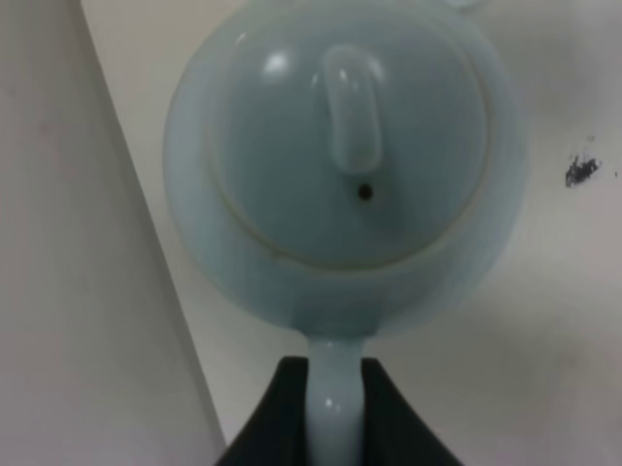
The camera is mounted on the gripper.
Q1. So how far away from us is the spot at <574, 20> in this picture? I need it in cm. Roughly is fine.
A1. About 17 centimeters.

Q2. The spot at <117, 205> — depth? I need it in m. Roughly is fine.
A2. 0.32 meters from the camera.

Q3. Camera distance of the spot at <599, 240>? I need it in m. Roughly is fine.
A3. Close to 0.18 meters.

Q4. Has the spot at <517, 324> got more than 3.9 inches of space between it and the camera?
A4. yes

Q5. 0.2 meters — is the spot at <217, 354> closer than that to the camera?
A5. no

